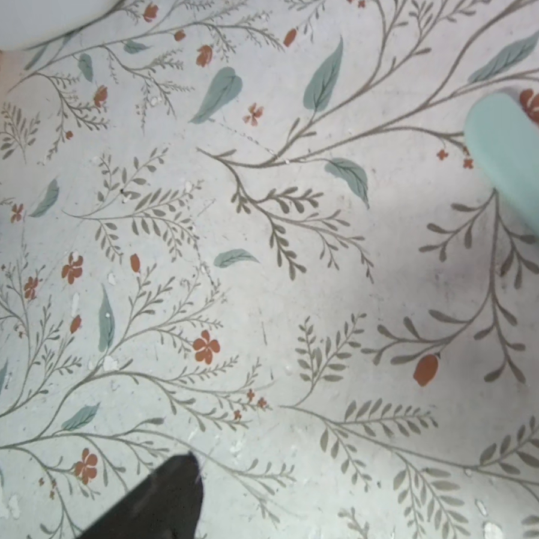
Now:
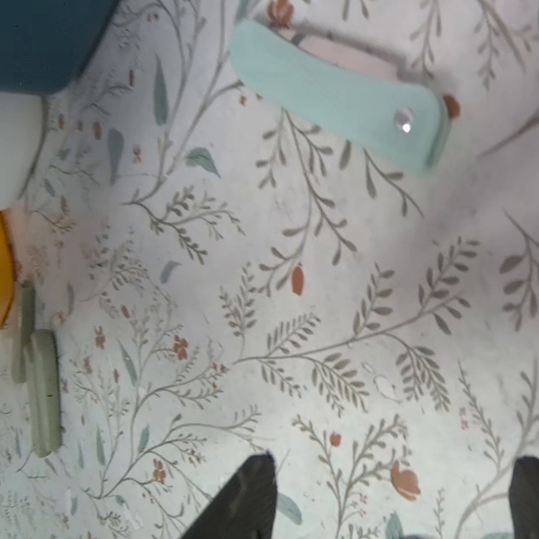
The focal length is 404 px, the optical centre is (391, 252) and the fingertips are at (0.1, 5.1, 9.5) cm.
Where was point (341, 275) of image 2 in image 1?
[490, 395]
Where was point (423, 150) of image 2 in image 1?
out of view
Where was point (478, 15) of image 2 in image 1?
out of view
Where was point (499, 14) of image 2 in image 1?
out of view
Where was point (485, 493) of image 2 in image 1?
out of view
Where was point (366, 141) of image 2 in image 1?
out of view
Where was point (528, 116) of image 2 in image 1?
out of view
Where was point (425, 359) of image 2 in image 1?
out of view
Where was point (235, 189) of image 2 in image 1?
[384, 233]
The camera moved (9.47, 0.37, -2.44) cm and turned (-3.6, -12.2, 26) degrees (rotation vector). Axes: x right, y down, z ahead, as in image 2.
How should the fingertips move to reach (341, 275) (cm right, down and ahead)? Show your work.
Same point in image 1: (490, 395)
Lens distortion: small
Corrected for the turn = (490, 395) rotated by (3.6, 12.2, -26) degrees = (636, 298)
Disparity in x = 636 - 341 = 295 px
Pixels from centre = 636 - 391 = 245 px
Depth = (focal length * move right - pixels from centre * move ahead) / disparity = (404 * 9.47 - 245 * (-2.44)) / 295 = (3825.88 - (-597.8)) / 295 = 4423.68 / 295 = 15.0 cm
Right of the camera = (x - centre x) * depth / focal length = (341 - 391) * 15.0 / 404 = -1.9 cm
Down from the camera = (y - centre y) * depth / focal length = (275 - 252) * 15.0 / 404 = 0.9 cm
Offset = (right, down, depth) - fingertips = (-1.9, 0.9, 15.0) - (0.1, 5.1, 9.5) = (-2.0, -4.2, 5.5) cm
Is that point where the fingertips would close? no
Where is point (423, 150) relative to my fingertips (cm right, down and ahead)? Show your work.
Same point in image 1: out of view, so can't triangulate
Estimated depth ~ 11.7 cm
Right of the camera ~ 0.9 cm
Down from the camera ~ -2.8 cm
Offset = (right, down, depth) - fingertips = (0.9, -2.8, 11.7) - (0.1, 5.1, 9.5) = (0.8, -7.9, 2.2) cm
Is that point where the fingertips would close? no
